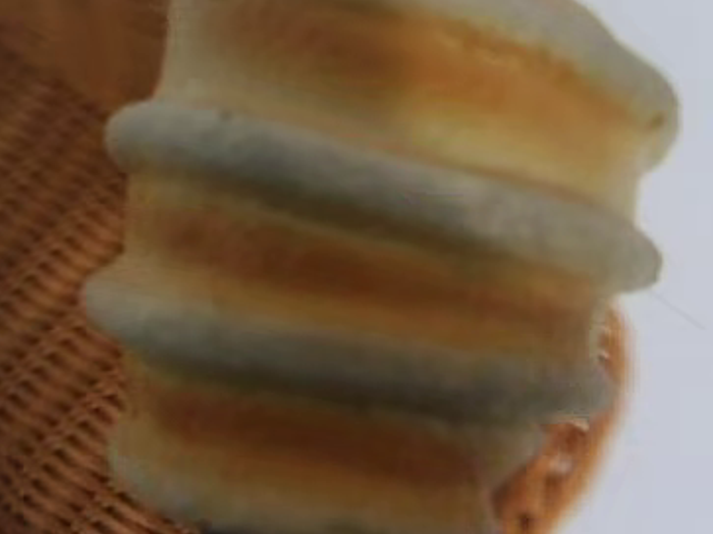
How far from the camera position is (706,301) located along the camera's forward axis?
0.31 m

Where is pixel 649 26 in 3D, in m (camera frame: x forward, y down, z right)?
(0.311, -0.073, 0.089)

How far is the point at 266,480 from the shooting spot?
8.7cm

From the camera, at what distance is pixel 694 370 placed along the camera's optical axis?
1.006 ft

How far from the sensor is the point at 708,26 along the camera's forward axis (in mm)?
315

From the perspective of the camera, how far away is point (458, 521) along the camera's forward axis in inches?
3.51

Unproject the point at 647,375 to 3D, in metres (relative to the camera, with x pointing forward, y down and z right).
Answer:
(0.303, 0.033, 0.087)

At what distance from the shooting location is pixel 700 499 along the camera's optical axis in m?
0.30

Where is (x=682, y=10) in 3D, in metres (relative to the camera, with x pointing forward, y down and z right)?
(0.314, -0.079, 0.100)

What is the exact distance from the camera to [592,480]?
29.7 centimetres

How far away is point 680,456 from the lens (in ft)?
1.00

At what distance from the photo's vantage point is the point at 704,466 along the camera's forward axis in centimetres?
30.5
